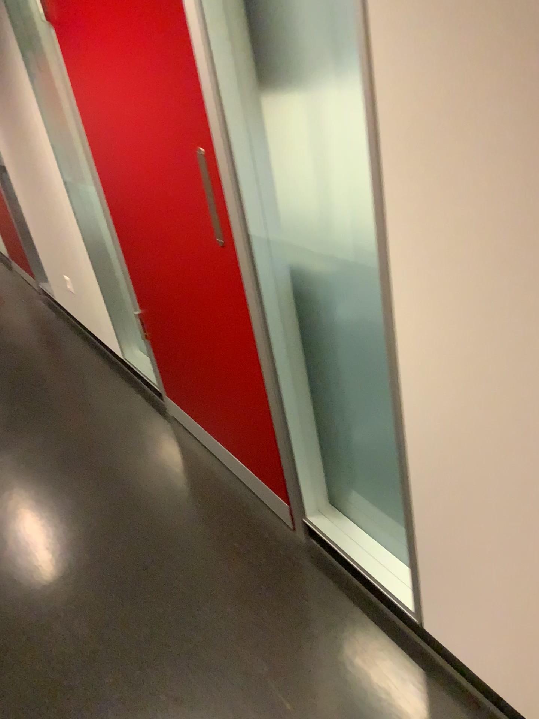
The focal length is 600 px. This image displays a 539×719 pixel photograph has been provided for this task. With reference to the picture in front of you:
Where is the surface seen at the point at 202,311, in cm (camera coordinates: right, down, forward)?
(-20, -12, 176)

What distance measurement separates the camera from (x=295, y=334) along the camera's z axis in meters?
1.50

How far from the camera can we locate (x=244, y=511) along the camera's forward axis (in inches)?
76.5

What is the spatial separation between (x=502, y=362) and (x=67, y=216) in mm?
2379

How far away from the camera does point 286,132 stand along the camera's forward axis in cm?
126

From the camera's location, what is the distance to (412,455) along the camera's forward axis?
112 centimetres

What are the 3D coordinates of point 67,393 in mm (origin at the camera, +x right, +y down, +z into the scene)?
(-982, 203, 2912)

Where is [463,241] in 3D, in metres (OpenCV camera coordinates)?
(0.27, -0.15, 0.82)

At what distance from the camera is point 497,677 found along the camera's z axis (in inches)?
46.5

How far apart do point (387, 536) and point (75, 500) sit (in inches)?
46.4

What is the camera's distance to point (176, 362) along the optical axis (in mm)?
2184

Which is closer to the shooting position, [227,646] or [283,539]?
[227,646]

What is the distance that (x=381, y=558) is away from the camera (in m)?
1.51

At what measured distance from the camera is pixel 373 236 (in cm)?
97

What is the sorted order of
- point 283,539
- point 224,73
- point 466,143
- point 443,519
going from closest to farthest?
point 466,143, point 443,519, point 224,73, point 283,539

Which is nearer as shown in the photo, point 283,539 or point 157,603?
point 157,603

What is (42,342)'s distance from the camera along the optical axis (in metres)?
3.54

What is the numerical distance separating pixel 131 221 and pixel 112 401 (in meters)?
1.06

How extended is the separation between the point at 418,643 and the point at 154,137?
4.62ft

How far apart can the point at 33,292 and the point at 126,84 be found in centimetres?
321

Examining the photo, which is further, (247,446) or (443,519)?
(247,446)

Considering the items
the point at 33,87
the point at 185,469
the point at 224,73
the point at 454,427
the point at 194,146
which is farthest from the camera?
the point at 33,87

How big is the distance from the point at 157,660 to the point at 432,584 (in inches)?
29.2
